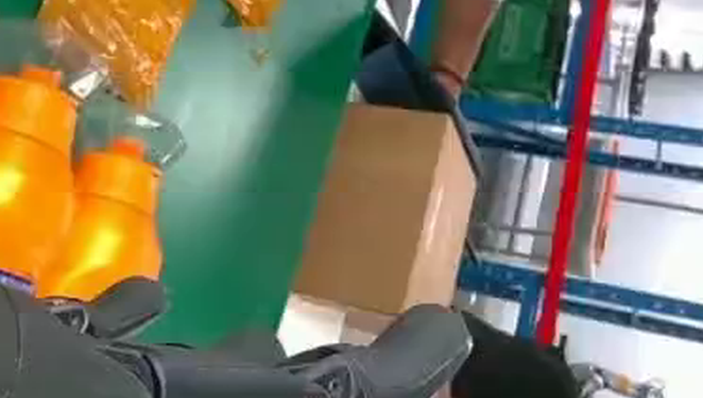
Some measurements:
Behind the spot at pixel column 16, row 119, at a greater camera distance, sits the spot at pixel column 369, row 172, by 50.7 centimetres.
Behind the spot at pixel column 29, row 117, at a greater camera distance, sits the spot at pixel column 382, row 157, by 50.5 centimetres.
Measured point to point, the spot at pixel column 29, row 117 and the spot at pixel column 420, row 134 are 55.3 centimetres apart.
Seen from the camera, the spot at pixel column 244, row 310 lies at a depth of 77.2 centimetres.
